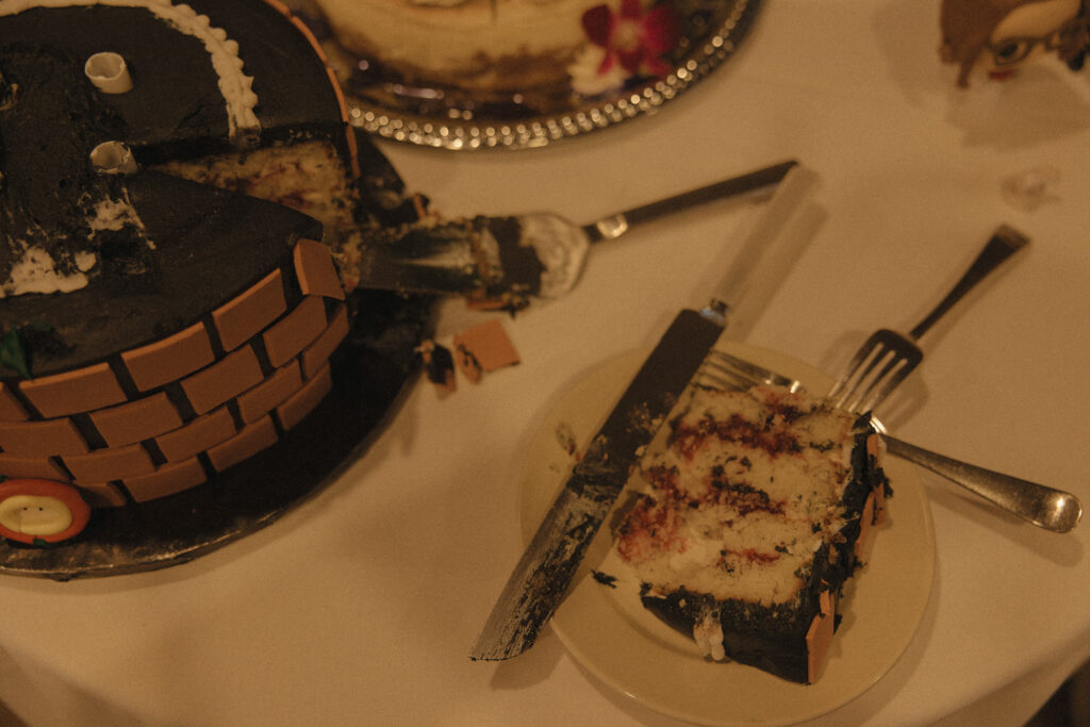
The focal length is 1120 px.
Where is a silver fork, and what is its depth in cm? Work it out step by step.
Position in the image: (950, 467)
Edge pixels: (705, 360), (1077, 524)
Span in the image = sqrt((1077 - 705)^2 + (524 - 360)^2) = 407 px
Physical span: about 19.8 cm
Distance from the camera = focal length * physical span / span in the image = 1120 * 19.8 / 407 = 54.5 cm
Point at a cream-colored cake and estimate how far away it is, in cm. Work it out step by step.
Position in the image: (756, 525)
Edge pixels: (725, 657), (786, 392)
Span in the image = sqrt((786 - 725)^2 + (657 - 392)^2) = 272 px
Physical span: about 12.6 cm
Distance from the camera = focal length * physical span / span in the image = 1120 * 12.6 / 272 = 51.9 cm
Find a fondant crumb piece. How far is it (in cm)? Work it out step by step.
Position in the image: (484, 349)
Edge pixels: (455, 360), (510, 340)
Span in the image = sqrt((510 - 455)^2 + (360 - 340)^2) = 59 px
Physical span: about 3.2 cm
Distance from the camera = focal length * physical span / span in the image = 1120 * 3.2 / 59 = 60.7 cm
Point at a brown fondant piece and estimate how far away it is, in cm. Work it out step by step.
Position in the image: (73, 392)
Edge pixels: (23, 395), (120, 386)
Span in the image = sqrt((120 - 23)^2 + (395 - 386)^2) = 97 px
Physical span: about 4.1 cm
Distance from the camera = focal length * physical span / span in the image = 1120 * 4.1 / 97 = 47.3 cm
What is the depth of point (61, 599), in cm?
53.7
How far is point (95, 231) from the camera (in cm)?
50.0
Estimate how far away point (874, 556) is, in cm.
52.2
